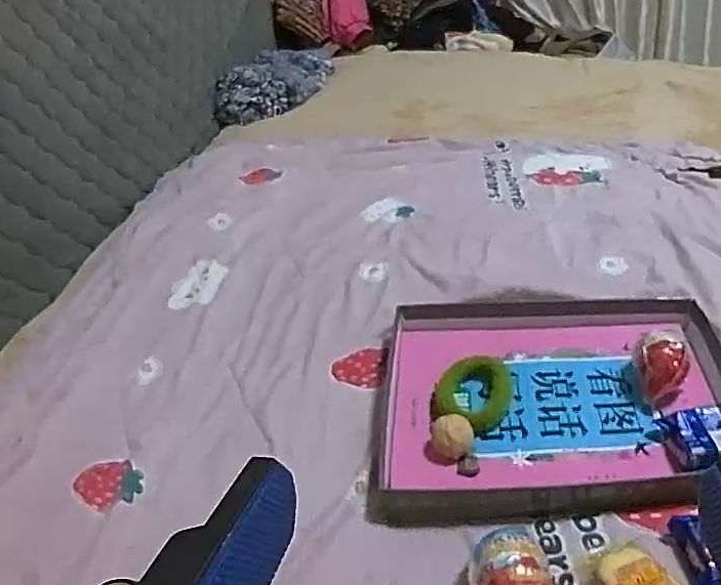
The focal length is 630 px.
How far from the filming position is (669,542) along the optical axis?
390 millimetres

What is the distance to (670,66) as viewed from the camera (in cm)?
151.4

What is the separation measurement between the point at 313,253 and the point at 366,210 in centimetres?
11.9

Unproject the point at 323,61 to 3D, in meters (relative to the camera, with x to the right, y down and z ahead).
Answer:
(-0.112, -0.584, 1.551)

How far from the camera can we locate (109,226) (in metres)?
0.951

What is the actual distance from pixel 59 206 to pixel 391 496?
66.2 cm

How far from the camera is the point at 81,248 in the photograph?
2.881 ft

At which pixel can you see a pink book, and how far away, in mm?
[411, 405], 548 mm

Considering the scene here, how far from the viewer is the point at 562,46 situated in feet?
7.494

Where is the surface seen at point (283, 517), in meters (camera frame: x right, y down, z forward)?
(-0.016, 0.043, 0.117)

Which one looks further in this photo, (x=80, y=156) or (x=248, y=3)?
(x=248, y=3)

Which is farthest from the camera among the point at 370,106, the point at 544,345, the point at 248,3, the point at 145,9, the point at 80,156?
the point at 248,3

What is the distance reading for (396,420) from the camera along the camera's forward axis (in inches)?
21.04

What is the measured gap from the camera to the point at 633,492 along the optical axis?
16.44 inches

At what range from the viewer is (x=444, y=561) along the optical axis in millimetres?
414

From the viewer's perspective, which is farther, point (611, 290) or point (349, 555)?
point (611, 290)

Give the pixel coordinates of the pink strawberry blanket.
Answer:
(266, 334)

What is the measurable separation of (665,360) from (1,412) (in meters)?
0.634

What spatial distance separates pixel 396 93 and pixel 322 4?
59.9 centimetres
